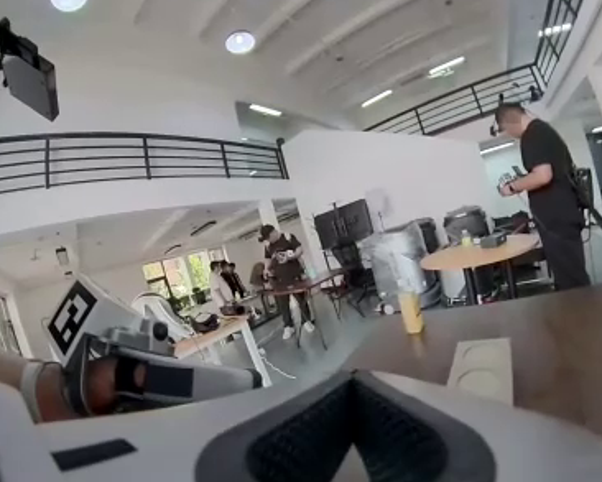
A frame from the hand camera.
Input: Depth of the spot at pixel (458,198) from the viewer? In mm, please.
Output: I'd say 3452 millimetres.
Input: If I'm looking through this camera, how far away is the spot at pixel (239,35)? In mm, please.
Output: Depth: 3813 millimetres.
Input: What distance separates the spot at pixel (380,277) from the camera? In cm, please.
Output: 309.0 centimetres from the camera.
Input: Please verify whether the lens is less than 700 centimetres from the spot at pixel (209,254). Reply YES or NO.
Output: NO
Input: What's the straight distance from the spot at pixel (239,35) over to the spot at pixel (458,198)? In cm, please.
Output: 475.4 centimetres
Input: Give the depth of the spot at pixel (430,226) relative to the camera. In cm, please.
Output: The camera is 329.8 centimetres from the spot at pixel (430,226).
